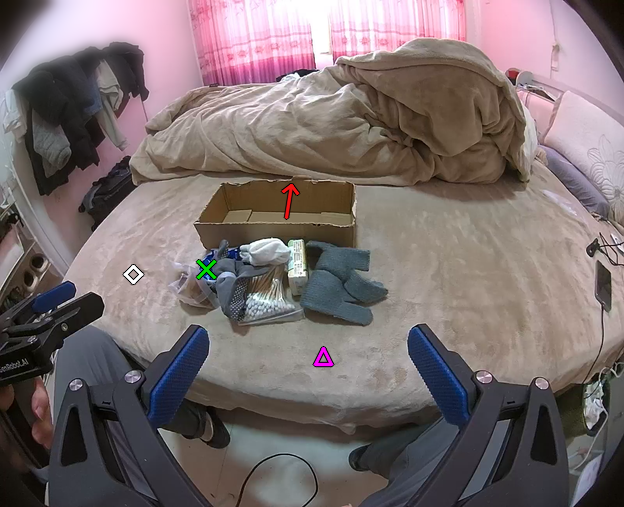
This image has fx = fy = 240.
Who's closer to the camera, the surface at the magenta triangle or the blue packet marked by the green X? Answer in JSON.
{"value": "surface at the magenta triangle"}
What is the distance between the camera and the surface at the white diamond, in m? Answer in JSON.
{"value_m": 0.383}
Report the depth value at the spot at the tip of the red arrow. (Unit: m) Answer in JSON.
{"value_m": 0.420}
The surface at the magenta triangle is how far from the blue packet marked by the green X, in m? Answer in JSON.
{"value_m": 0.218}
